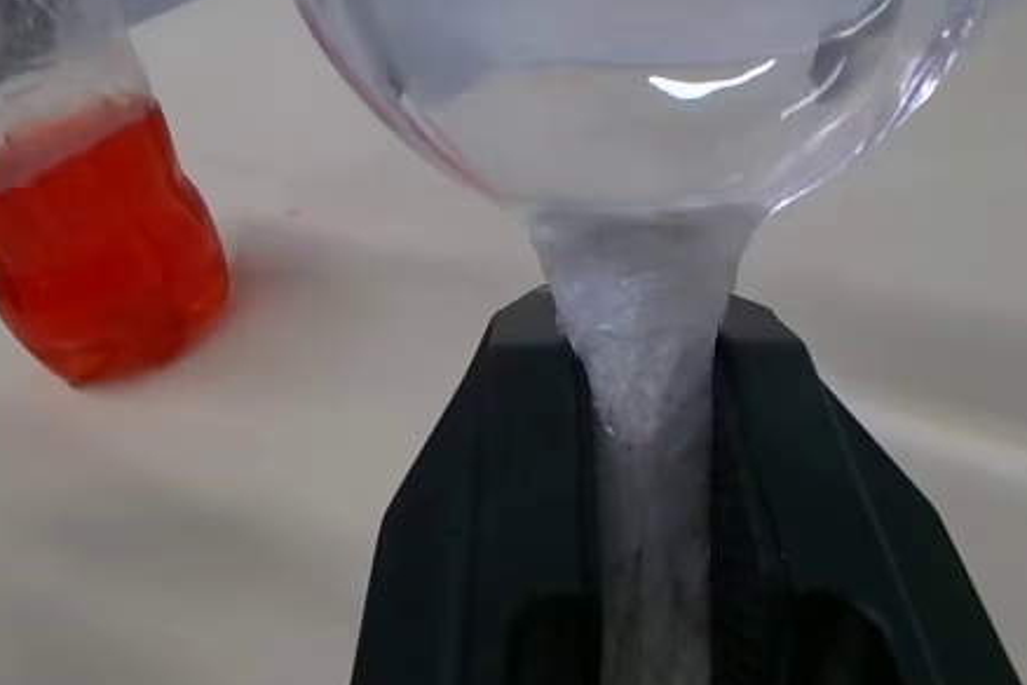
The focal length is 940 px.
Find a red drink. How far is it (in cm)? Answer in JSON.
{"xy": [97, 254], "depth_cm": 26.1}
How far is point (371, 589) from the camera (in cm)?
6.0
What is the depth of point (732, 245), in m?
0.088
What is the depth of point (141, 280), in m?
0.270
